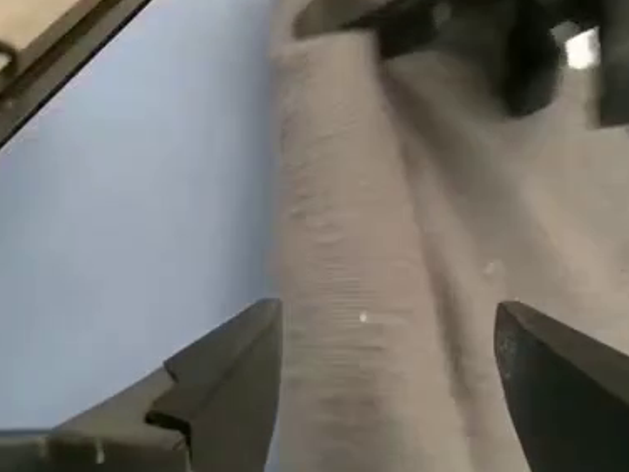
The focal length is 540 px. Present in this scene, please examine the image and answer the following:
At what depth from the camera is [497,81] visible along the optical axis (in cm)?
24.5

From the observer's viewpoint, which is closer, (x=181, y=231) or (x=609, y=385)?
(x=609, y=385)

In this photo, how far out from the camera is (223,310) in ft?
0.699

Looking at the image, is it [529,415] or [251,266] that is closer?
[529,415]

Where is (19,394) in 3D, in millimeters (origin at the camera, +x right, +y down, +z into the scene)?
(-95, 51, 176)

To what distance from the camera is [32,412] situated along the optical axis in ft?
0.573

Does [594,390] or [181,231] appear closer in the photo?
[594,390]

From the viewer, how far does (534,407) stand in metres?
0.088

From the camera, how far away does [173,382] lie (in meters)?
0.070

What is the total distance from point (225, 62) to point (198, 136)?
0.050 meters

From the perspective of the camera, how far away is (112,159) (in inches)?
9.16

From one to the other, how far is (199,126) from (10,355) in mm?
125

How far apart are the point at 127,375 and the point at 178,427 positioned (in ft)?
0.468

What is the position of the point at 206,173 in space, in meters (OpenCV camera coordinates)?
(-0.048, -0.028, 0.244)

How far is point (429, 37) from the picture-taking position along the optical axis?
0.746 ft

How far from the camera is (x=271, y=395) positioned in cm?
9.4

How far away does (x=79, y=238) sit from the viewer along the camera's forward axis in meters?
0.211

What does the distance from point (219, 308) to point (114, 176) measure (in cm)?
7.3

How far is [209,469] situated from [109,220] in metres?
0.172

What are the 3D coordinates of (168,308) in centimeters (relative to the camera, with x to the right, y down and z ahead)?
(-5.5, 2.8, 20.8)

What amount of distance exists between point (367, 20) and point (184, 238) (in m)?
0.118
